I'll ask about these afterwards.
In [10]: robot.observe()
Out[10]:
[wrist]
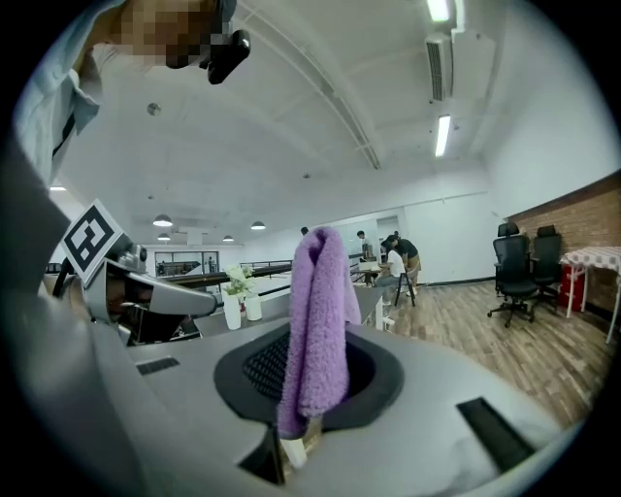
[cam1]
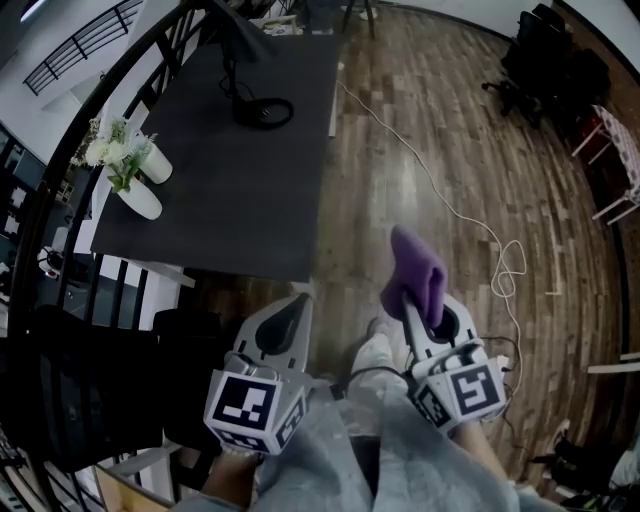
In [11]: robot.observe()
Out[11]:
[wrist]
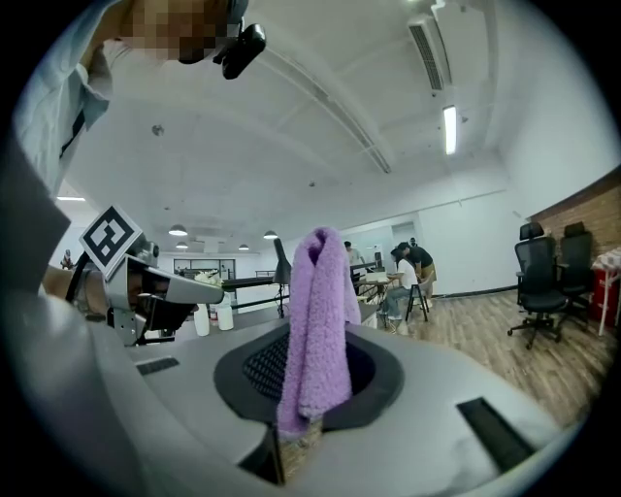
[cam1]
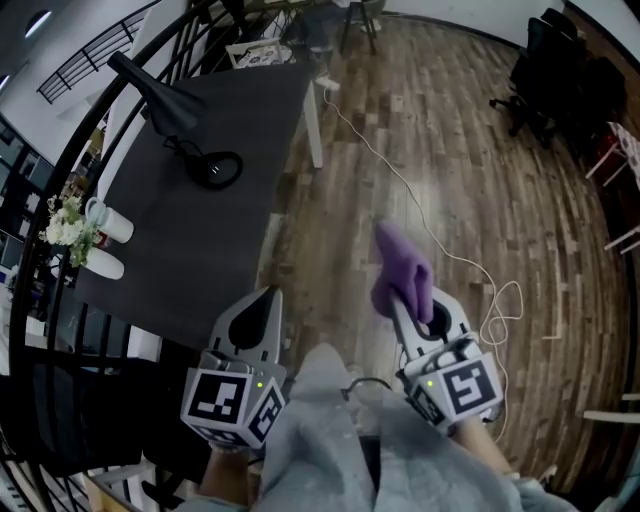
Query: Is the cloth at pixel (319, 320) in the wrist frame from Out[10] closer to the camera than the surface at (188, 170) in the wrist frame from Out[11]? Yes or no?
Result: Yes
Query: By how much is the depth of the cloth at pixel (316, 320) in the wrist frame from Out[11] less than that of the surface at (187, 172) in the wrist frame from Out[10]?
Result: 8.7 feet
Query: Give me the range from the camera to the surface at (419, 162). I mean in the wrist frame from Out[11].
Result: Approx. 9.2 feet
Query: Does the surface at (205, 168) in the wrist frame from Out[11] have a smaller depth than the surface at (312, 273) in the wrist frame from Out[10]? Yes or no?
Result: No
